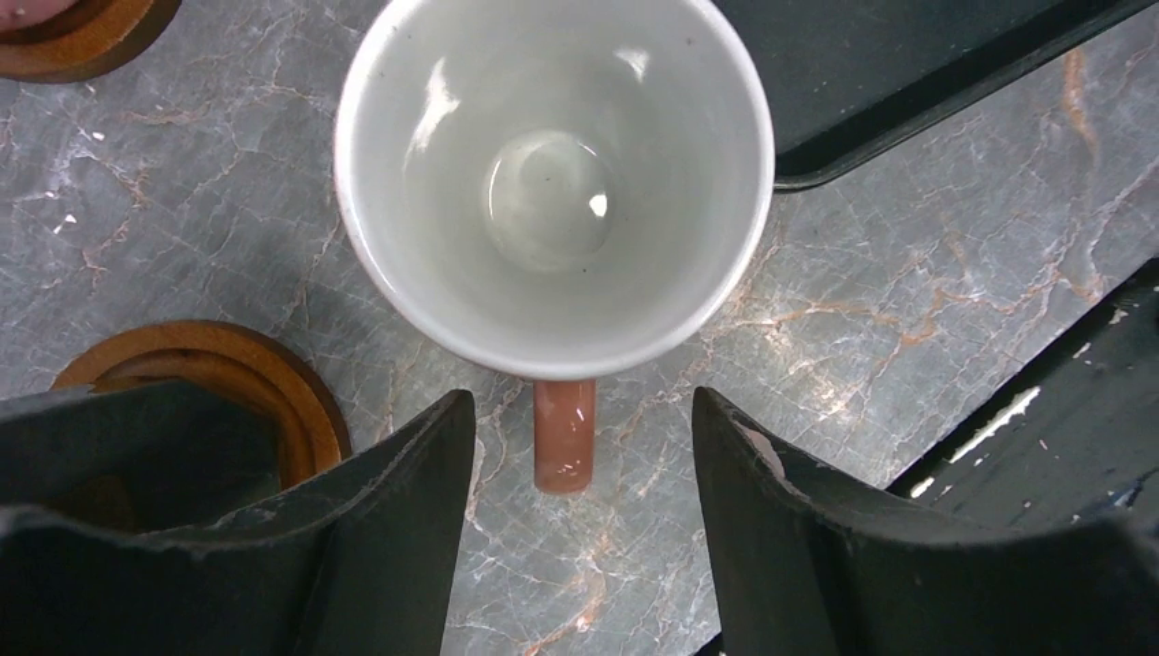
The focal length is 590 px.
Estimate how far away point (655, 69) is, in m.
0.123
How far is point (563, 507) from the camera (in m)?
0.233
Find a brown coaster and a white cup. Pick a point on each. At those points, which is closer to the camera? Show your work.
Brown coaster: at (215, 354), depth ≈ 20.9 cm
White cup: at (505, 96), depth ≈ 13.9 cm
Comparison: 13.9 < 20.9
Answer: white cup
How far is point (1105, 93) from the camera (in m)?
0.224
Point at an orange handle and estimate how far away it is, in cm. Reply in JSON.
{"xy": [565, 399], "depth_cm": 14.0}
